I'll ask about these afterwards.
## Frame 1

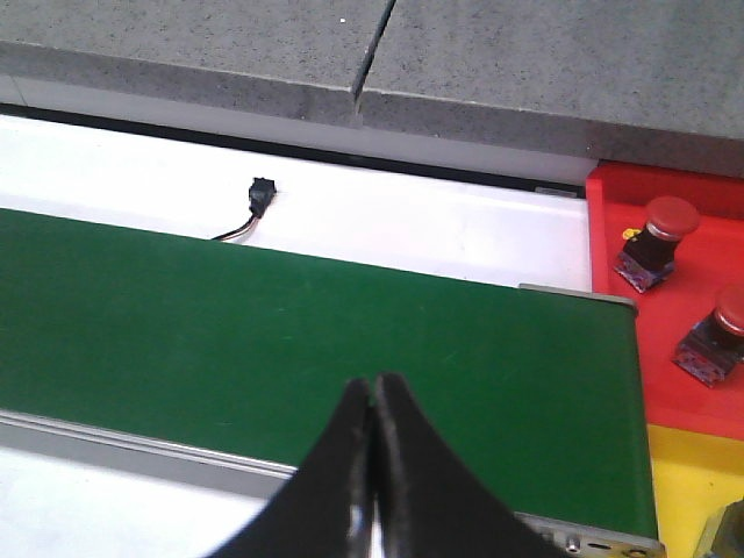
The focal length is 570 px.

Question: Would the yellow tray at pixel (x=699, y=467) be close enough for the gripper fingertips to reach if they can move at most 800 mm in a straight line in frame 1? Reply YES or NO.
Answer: YES

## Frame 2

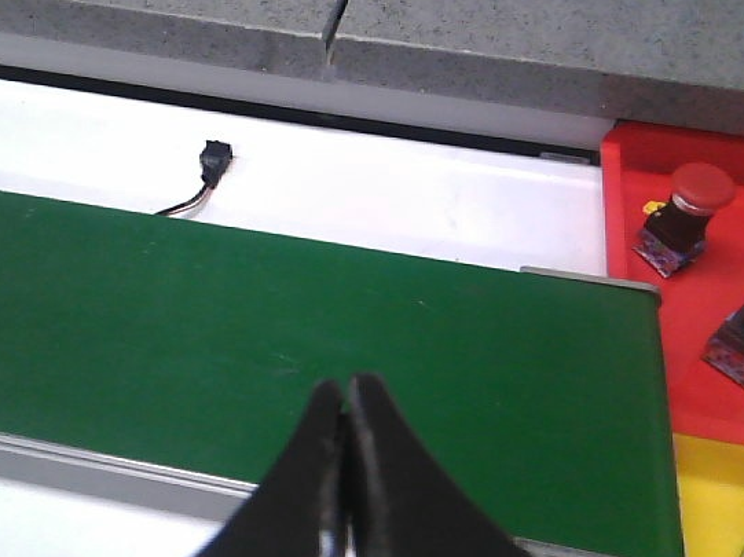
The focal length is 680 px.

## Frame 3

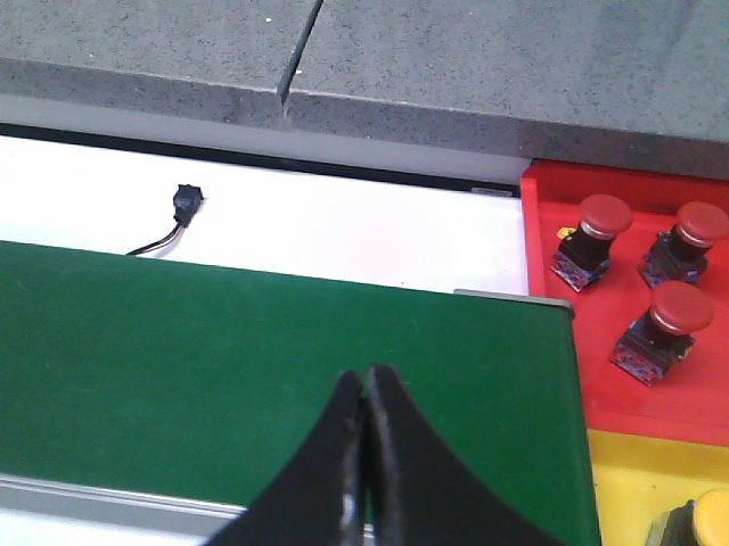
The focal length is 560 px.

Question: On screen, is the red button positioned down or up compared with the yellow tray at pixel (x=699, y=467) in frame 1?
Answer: up

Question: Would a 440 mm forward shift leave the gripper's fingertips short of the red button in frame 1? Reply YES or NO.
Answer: NO

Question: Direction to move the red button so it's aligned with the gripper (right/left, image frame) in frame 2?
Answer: left

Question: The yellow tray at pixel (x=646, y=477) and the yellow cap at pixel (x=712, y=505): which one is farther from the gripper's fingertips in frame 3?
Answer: the yellow tray

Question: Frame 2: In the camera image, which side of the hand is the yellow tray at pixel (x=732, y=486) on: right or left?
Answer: right

